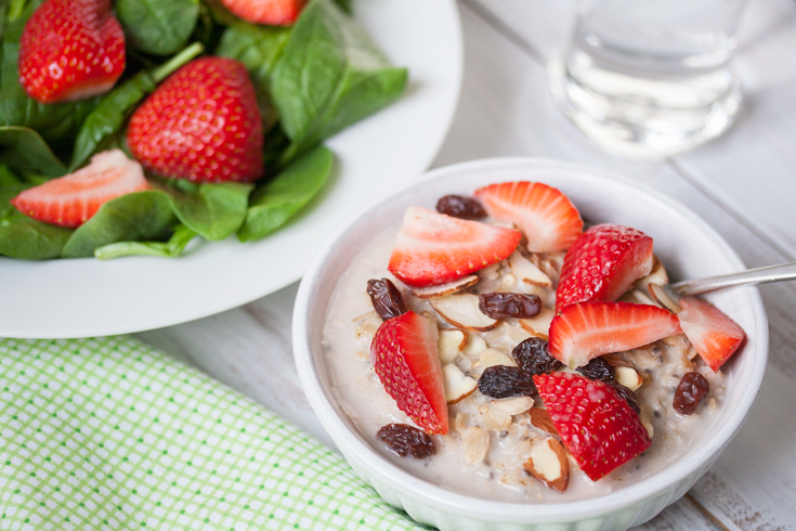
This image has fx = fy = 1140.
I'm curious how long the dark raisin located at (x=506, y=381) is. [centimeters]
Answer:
1.3 centimeters
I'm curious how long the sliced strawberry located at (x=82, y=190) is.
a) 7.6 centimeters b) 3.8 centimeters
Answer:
b) 3.8 centimeters
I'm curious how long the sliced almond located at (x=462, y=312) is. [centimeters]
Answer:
1.7 centimeters
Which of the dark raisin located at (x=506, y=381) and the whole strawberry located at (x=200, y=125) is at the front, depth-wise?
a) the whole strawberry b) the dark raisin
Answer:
b) the dark raisin
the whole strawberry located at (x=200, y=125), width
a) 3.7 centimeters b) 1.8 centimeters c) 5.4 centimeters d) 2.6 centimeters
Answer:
a) 3.7 centimeters
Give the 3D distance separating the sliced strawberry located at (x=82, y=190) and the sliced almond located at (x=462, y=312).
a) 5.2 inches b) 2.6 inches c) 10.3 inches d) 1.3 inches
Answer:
a) 5.2 inches
